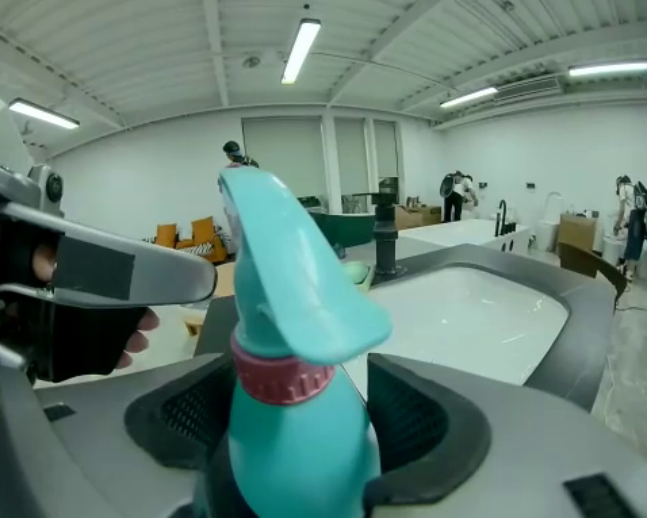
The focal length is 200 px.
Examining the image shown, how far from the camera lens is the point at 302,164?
12.144 ft

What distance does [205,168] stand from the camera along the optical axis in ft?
9.816

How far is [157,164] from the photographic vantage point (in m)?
2.668

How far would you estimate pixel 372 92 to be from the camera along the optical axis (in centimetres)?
325.9

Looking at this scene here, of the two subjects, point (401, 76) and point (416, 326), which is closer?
point (416, 326)

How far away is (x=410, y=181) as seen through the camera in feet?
14.311

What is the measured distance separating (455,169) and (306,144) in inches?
139.66

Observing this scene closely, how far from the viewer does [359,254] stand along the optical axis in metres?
3.120

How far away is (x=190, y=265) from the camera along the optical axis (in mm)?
88

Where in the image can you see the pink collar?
(278, 378)

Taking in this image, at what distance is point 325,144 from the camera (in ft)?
12.074

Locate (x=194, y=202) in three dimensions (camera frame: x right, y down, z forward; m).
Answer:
(-2.230, -0.992, 3.067)

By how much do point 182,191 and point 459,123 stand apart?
586.3 centimetres

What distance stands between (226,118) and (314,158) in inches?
70.85

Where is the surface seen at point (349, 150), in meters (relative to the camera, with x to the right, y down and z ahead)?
(0.583, -2.266, 3.989)

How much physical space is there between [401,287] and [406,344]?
0.579 feet

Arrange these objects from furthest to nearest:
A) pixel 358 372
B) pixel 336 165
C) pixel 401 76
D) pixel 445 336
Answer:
pixel 336 165 > pixel 401 76 > pixel 445 336 > pixel 358 372

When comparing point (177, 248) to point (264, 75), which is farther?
point (177, 248)

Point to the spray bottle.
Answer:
[303, 453]
